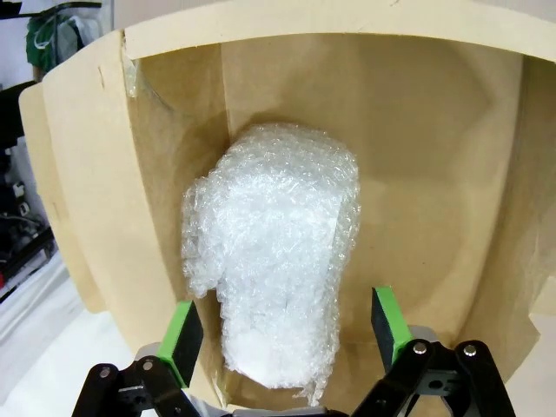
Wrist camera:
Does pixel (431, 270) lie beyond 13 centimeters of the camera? Yep.
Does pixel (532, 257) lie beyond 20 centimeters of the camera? Nope.
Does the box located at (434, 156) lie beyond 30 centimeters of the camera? Nope.
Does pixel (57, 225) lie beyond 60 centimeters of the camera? Nope.
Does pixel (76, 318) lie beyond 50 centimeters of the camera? Yep.
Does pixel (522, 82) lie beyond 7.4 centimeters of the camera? Yep.
